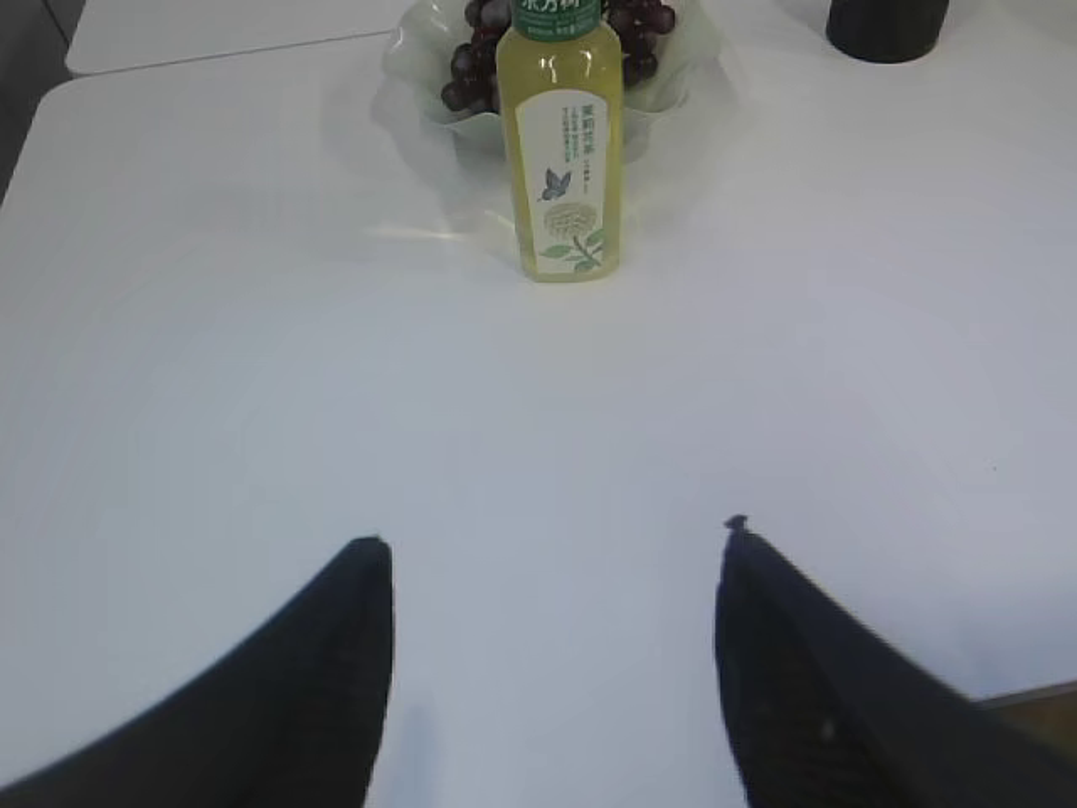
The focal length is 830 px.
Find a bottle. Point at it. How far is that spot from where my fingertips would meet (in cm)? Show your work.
Where the fingertips would meet: pixel (554, 594), depth ≈ 12.0 cm
Bottle: pixel (559, 54), depth ≈ 38.0 cm
Ahead = object depth - fingertip depth = 38.0 - 12.0 = 26.0 cm
Right of the fingertips ≈ 0.7 cm
Down from the fingertips ≈ -17.9 cm
Straight-line distance = √(ahead² + right² + down²) = √(26.0² + 0.7² + (-17.9)²) = 31.6 cm
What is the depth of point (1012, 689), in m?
0.333
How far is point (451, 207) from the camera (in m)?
0.537
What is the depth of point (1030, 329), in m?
0.442
